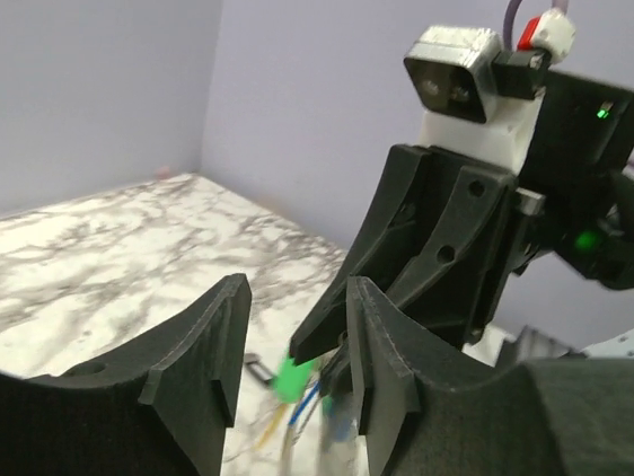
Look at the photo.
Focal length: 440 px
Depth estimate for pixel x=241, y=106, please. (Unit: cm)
Roughly 90.3 cm.
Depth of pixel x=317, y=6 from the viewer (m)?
Roughly 0.761 m.
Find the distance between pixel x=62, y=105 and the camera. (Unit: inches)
Roughly 26.6 in.
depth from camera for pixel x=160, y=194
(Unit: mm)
Roughly 848 mm.
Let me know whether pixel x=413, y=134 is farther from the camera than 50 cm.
Yes.
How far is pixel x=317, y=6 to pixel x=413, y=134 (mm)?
Roughly 282 mm.
